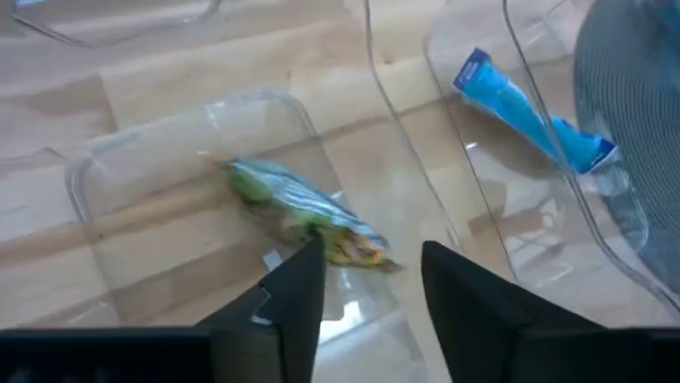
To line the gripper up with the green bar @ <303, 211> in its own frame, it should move 1.3in to the left and 0.9in down.
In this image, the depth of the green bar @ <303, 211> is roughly 8.1in.
